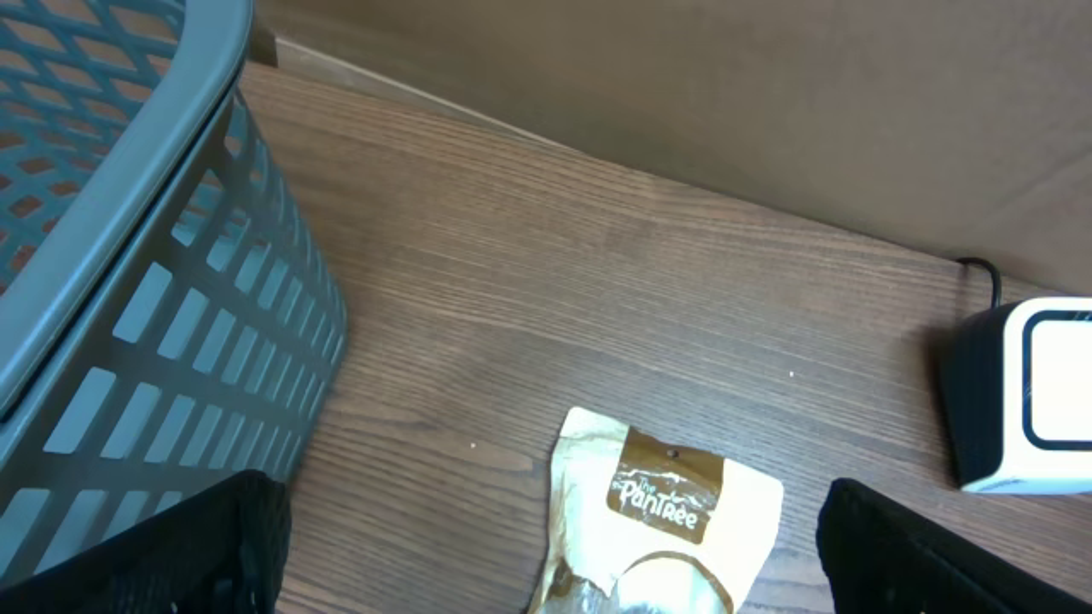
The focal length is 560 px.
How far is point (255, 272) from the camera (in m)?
0.236
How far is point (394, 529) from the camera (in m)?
0.372
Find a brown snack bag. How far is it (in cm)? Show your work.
Location: (666, 512)
Endpoints: (549, 509), (774, 543)
Size in the image = √((774 − 549)² + (543 − 509)²) = 228 px
True size ≈ 14.9 cm
Depth = focal length × true size ÷ size in the image = 560 × 14.9 ÷ 228 = 36.6 cm
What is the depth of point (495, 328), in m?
0.425
